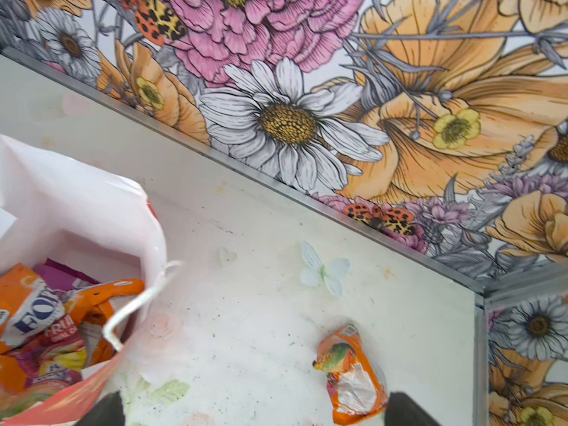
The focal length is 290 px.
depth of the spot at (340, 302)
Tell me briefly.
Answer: Roughly 21.5 in from the viewpoint.
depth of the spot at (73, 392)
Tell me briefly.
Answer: Roughly 6.9 in from the viewpoint.
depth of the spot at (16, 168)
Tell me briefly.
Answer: Roughly 9.3 in from the viewpoint.
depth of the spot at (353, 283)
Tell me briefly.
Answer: Roughly 22.5 in from the viewpoint.
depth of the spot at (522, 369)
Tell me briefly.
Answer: Roughly 22.7 in from the viewpoint.
